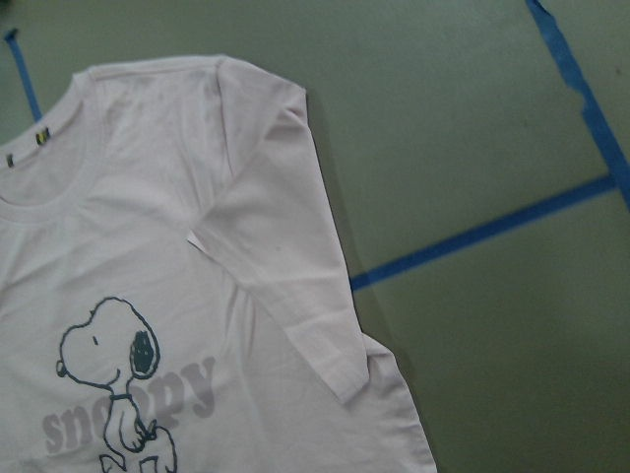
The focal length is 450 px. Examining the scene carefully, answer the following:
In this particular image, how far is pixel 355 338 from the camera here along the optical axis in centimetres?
30.8

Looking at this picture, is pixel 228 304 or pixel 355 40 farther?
pixel 228 304

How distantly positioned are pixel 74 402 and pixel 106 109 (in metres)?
0.263

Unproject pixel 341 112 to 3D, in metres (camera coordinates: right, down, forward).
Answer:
(0.017, -0.086, 0.319)

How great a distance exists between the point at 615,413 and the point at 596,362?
0.031 meters

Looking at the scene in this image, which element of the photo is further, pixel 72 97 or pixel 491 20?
pixel 72 97

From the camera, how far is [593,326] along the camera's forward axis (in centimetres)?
26.6

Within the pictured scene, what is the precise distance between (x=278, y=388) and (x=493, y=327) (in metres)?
0.160

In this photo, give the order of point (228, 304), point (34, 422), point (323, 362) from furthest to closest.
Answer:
point (34, 422) > point (228, 304) > point (323, 362)

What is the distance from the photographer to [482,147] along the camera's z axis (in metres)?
0.285

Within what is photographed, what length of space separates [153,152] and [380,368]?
9.76 inches

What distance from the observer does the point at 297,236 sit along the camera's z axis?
331 millimetres

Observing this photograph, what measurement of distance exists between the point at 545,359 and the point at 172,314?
27.4 cm

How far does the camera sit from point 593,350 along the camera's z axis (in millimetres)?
266

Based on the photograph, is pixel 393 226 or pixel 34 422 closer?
pixel 393 226

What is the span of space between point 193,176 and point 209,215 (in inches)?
1.33

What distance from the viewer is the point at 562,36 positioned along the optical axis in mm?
269

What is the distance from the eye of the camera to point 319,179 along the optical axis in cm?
32.4

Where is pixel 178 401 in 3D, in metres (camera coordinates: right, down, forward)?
(-0.112, 0.135, 0.369)

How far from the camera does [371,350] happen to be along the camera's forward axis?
0.309m

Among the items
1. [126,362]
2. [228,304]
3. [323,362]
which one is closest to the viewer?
[323,362]

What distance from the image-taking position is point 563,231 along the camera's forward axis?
0.270 m

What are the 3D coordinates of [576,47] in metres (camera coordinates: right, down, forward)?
(0.153, -0.110, 0.266)
